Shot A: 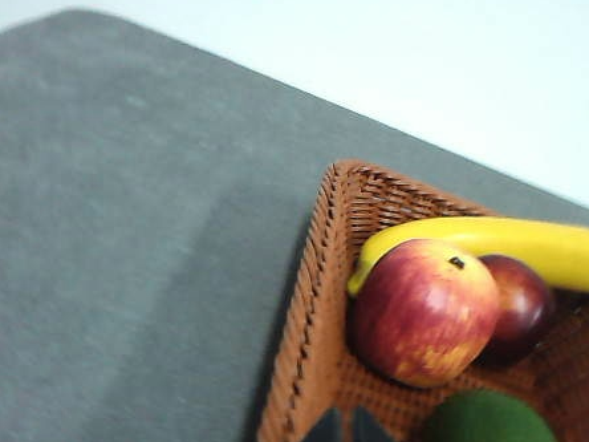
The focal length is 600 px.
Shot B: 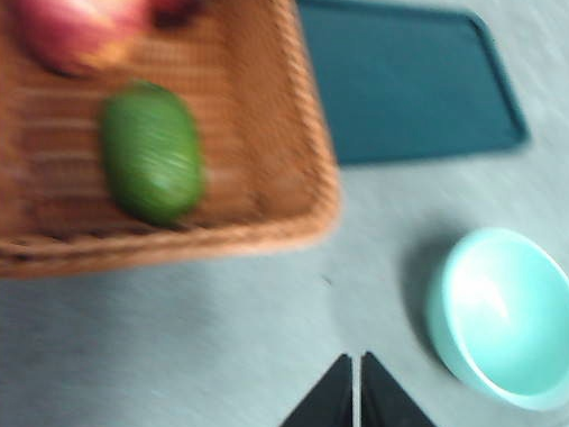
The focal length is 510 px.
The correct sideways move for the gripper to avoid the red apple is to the right.
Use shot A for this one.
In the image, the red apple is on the right.
